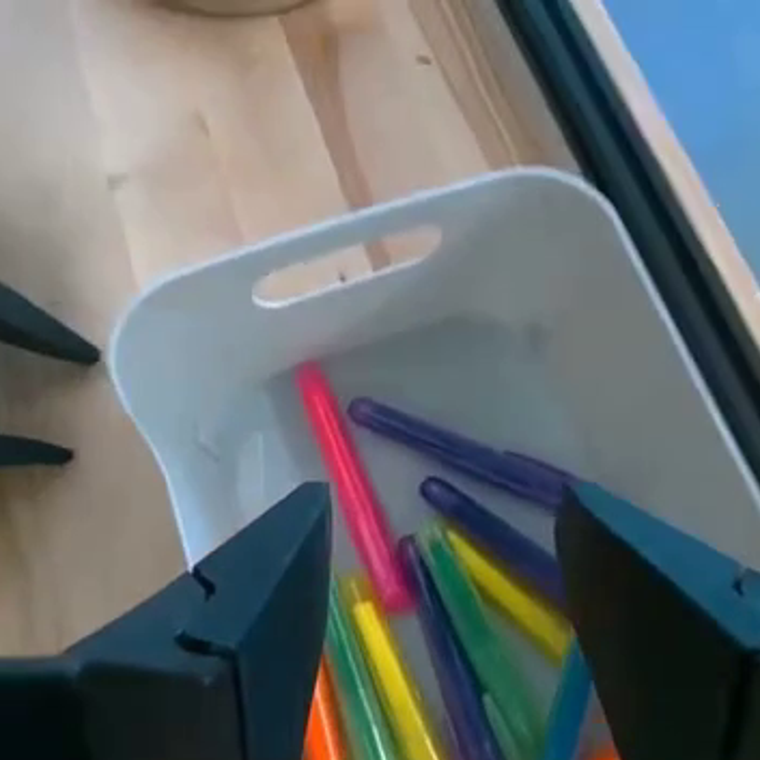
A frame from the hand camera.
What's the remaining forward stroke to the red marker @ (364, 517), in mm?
~105 mm
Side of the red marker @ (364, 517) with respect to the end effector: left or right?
left
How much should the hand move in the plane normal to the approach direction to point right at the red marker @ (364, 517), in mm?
left 17 mm and down 65 mm
